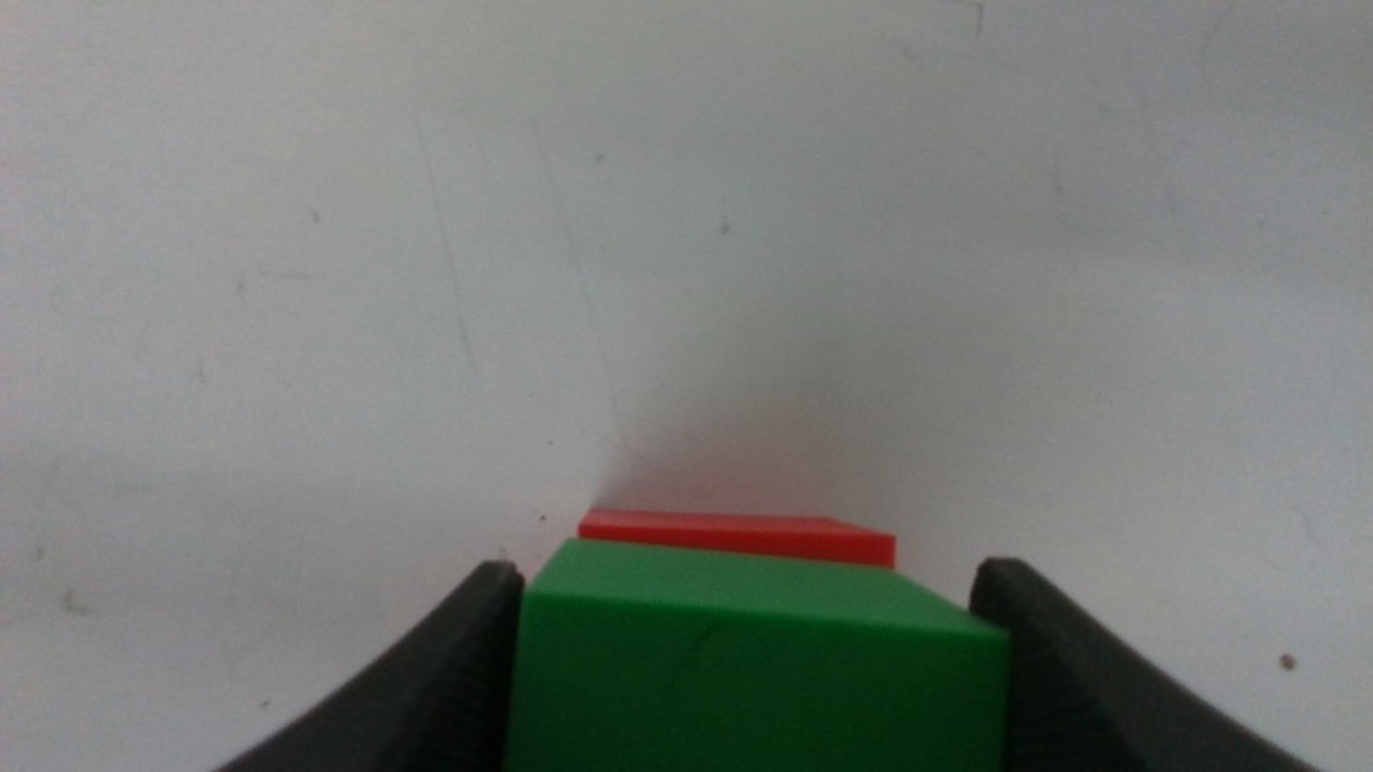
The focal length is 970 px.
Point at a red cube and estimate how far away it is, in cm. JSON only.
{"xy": [739, 532], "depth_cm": 19.2}
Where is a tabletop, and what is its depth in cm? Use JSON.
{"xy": [464, 279], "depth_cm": 19.7}
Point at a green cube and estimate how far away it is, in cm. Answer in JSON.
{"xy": [749, 665], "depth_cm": 10.2}
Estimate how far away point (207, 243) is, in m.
0.19
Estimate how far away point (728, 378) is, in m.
0.20
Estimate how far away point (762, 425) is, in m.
0.20
